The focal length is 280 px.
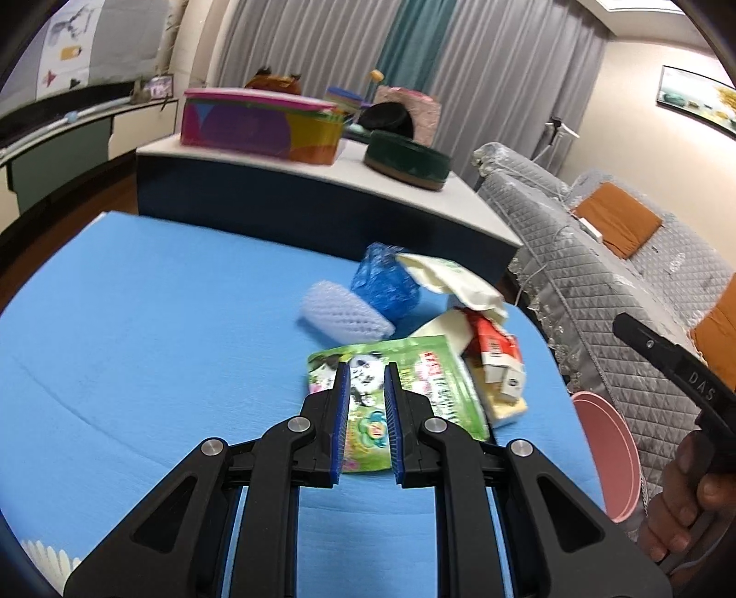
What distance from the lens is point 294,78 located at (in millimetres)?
369

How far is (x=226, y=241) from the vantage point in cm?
33.0

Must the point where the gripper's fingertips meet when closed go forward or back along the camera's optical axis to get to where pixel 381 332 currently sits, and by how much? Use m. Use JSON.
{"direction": "forward", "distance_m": 0.102}

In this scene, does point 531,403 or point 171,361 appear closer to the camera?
point 171,361

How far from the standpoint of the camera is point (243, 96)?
0.262 m

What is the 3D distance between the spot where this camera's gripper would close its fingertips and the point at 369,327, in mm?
104

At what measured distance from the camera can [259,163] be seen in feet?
0.987

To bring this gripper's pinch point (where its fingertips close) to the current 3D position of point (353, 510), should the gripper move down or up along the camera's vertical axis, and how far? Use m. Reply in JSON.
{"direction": "down", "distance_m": 0.107}

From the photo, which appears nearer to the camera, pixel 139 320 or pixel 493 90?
pixel 139 320

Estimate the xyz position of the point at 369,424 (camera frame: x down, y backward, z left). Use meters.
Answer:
(0.085, -0.181, -0.001)

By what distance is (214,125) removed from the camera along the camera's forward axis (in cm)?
29.0

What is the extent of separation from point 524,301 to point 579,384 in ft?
1.627

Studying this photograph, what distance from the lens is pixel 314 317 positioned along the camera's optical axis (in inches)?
9.82

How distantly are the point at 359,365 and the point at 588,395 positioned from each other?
441mm

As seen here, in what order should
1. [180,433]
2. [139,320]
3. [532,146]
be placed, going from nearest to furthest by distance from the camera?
1. [180,433]
2. [139,320]
3. [532,146]

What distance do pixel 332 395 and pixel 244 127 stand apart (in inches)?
14.25

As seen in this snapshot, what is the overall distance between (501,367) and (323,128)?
0.337m

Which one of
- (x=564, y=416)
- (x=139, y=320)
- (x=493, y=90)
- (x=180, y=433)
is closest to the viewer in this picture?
(x=180, y=433)

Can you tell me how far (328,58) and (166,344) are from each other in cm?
217.8

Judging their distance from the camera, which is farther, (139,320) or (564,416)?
(564,416)

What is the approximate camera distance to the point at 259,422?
182 mm

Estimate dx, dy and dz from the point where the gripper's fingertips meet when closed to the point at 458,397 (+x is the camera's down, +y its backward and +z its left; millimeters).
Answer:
(39, -67, -68)

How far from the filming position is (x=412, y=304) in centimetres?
25.5

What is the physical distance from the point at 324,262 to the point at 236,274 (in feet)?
0.380

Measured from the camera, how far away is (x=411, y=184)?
1.309ft

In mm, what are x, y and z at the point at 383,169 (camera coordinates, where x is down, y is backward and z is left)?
(-195, -393, -22)

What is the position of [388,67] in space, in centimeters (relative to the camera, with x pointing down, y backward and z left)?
(-163.9, -149.7, -13.6)
